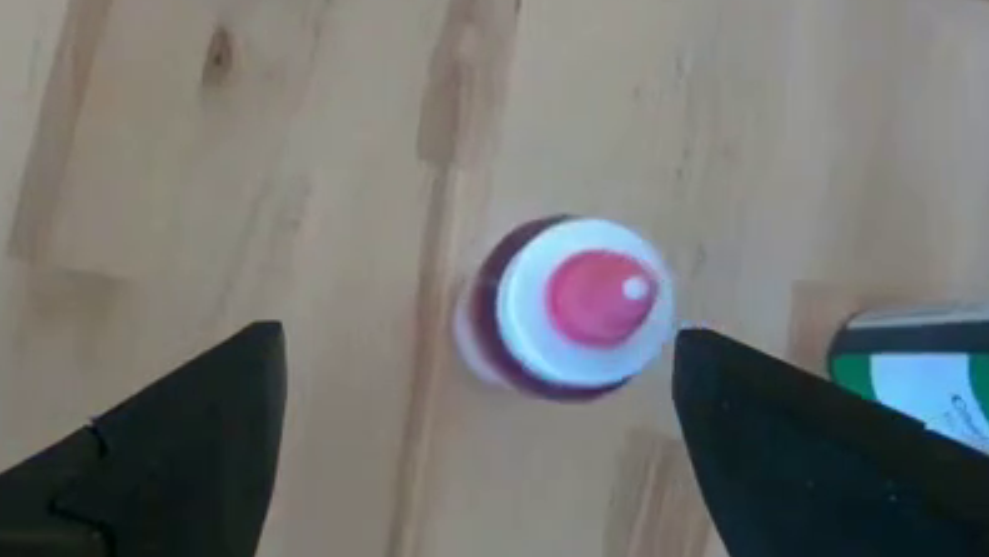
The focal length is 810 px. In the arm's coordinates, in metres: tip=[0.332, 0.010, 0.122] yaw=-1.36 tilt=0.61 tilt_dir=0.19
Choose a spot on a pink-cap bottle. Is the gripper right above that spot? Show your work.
Pink-cap bottle: at (575, 308)
Spot straight below the gripper: (442, 395)
Gap right in the picture ≈ 0.016 m
Gap up in the picture ≈ 0.009 m
Picture right, in the arm's axes = (cos(yaw), sin(yaw)) = (cos(-1.36), sin(-1.36)) = (0.209, -0.978)
Picture up, in the arm's axes = (-sin(yaw), cos(yaw)) = (0.978, 0.209)
Move = gap right × picture right + gap up × picture up = 0.016 × (0.209, -0.978) + 0.009 × (0.978, 0.209) = (0.012, -0.014) m
New position = tip + move = (0.332, 0.010) + (0.012, -0.014) = (0.344, -0.004) m
Distance to move = √(0.012² + (-0.014)²) = 0.018 m
Lined up (within 0.02 m)? 0.018 < 0.02, so yes
